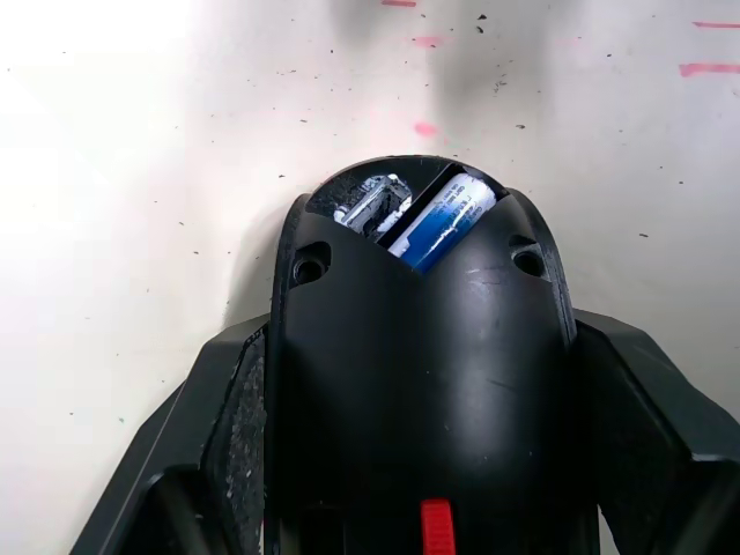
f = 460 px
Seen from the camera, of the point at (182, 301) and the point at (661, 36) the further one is the point at (661, 36).
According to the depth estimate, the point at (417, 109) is 135 mm from the camera.
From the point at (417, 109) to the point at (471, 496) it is 106 mm.
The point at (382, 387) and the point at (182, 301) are 62 mm apart.
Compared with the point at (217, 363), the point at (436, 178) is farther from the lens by 28 mm.
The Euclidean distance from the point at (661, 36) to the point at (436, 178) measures 110 mm.
